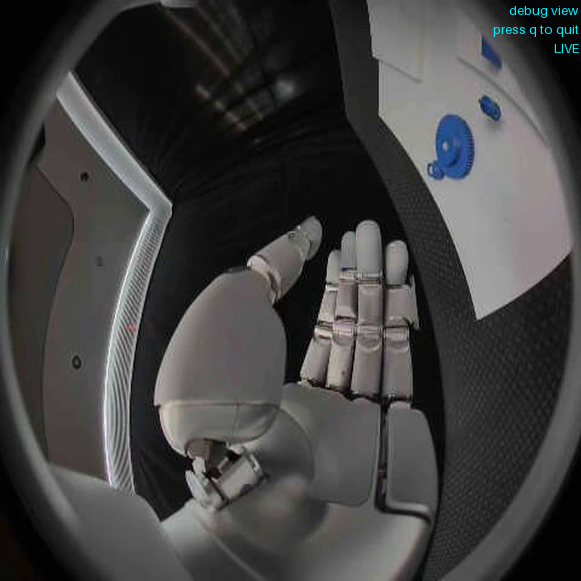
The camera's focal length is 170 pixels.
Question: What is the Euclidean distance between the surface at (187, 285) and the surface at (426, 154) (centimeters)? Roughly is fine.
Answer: approx. 136 centimetres

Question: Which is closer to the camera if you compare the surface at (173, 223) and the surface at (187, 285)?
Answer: the surface at (187, 285)

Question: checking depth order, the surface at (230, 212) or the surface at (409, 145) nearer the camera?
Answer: the surface at (409, 145)

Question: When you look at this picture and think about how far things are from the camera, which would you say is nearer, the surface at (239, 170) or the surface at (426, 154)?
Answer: the surface at (426, 154)

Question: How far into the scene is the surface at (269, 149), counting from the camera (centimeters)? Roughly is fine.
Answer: approx. 111 centimetres

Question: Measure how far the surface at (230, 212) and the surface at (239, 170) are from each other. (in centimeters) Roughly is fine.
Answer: approx. 36 centimetres

